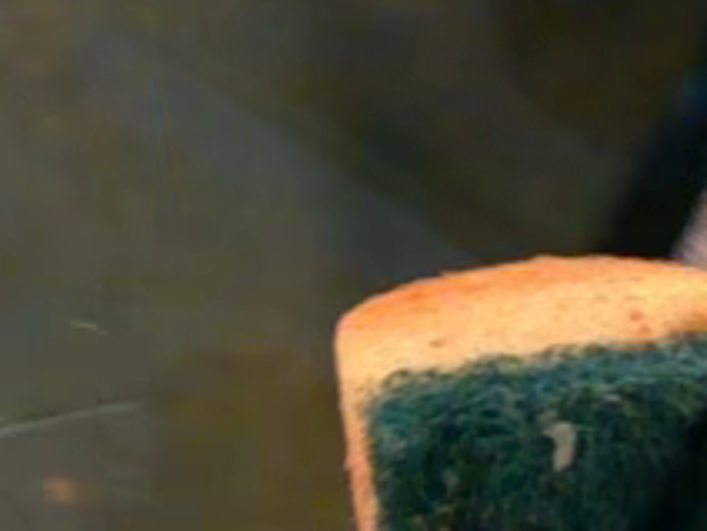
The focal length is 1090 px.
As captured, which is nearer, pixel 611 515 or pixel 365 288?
pixel 611 515

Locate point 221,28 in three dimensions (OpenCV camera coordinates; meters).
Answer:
(-0.027, -0.051, 0.257)

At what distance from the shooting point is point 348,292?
0.25m

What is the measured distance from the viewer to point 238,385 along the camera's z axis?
0.816ft

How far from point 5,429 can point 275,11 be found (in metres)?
0.11

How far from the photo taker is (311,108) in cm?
25.8

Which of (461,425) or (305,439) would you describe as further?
(305,439)

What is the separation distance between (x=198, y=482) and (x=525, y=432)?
0.627 ft

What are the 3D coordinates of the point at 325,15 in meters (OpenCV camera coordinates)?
(-0.005, -0.056, 0.260)

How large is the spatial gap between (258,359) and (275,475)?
0.03 m

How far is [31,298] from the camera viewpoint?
0.25m

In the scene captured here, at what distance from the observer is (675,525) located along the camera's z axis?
2.59 inches

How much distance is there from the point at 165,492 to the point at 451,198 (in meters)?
0.09

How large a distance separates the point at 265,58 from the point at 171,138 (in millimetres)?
27

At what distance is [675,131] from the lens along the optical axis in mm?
264

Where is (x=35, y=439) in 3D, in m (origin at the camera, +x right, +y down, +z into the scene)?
(-0.065, 0.037, 0.243)

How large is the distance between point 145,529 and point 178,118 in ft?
0.29

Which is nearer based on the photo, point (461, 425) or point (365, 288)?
point (461, 425)

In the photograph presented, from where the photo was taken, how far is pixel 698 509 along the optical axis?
6.5 cm

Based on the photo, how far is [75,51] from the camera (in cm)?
25.3

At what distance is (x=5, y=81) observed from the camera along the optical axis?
251 millimetres
